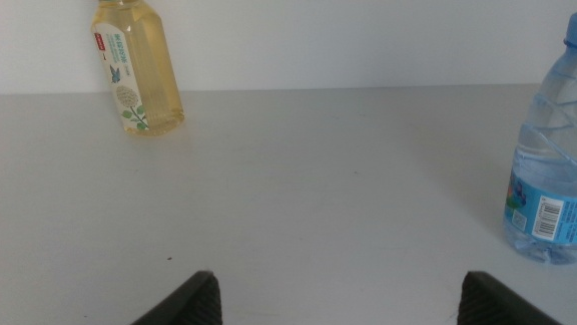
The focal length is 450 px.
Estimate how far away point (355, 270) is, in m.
0.334
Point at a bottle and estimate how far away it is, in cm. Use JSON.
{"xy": [126, 23], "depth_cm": 46.2}
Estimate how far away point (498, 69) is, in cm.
58.6
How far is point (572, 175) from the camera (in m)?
0.284
